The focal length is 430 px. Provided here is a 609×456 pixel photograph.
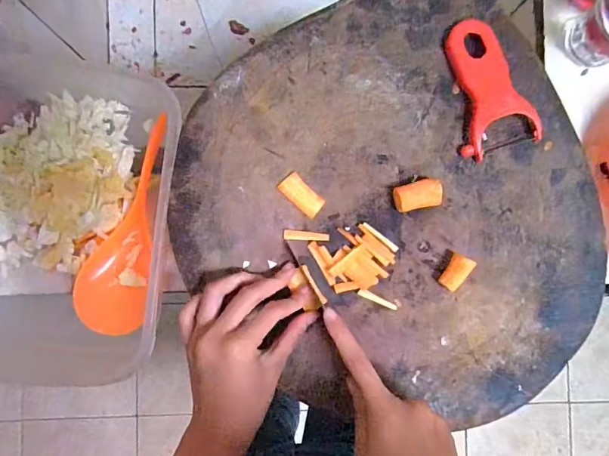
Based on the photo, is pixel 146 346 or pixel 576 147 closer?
pixel 146 346

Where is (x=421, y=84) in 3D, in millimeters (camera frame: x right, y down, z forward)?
(99, -121, 365)

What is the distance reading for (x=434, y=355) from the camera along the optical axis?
0.36m

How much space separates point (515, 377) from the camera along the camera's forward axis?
357 millimetres

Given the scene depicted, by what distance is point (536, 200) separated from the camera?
366 mm

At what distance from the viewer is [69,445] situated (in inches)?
44.50

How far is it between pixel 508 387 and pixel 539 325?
0.06 meters

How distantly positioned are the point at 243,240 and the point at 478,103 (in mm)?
221

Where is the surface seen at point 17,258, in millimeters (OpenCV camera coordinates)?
(-257, 27, 387)

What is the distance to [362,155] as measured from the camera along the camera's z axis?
1.182 ft

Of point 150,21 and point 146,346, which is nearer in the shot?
point 146,346

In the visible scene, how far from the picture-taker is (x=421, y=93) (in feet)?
1.20

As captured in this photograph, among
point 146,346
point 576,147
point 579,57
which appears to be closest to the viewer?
point 146,346

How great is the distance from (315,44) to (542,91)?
198 millimetres

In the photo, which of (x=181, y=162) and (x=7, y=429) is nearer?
(x=181, y=162)

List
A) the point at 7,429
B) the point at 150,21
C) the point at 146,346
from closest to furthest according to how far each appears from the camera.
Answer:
the point at 146,346, the point at 150,21, the point at 7,429

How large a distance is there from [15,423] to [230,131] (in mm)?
1153

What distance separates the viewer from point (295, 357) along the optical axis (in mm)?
349

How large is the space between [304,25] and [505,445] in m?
1.27

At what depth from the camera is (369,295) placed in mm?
354

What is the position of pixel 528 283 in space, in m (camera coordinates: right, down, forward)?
(0.189, 0.047, 0.365)

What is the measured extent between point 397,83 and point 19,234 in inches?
13.86

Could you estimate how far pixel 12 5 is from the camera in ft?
1.43
